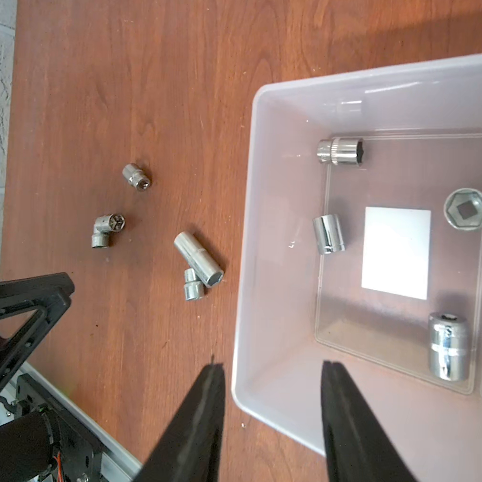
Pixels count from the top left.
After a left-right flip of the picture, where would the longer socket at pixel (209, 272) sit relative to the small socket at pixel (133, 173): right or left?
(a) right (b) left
b
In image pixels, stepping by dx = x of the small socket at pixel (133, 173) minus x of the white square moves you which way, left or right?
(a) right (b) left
b
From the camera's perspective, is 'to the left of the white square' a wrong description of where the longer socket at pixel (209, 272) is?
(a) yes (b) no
b
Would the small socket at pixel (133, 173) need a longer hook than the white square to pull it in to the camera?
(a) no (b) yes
b
